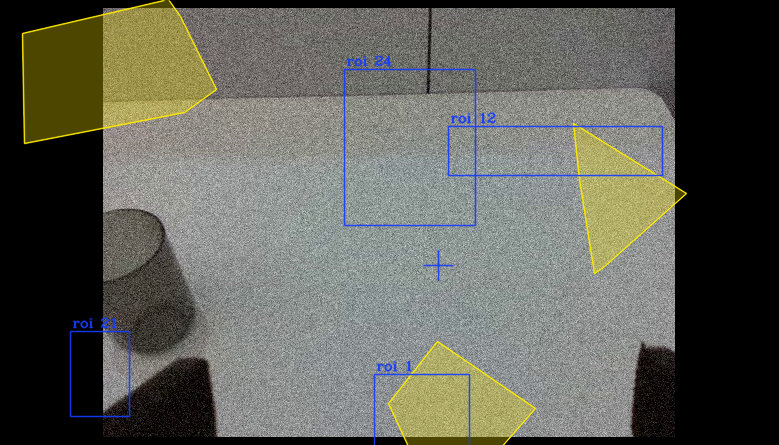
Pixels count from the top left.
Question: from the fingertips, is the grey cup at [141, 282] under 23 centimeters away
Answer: nope

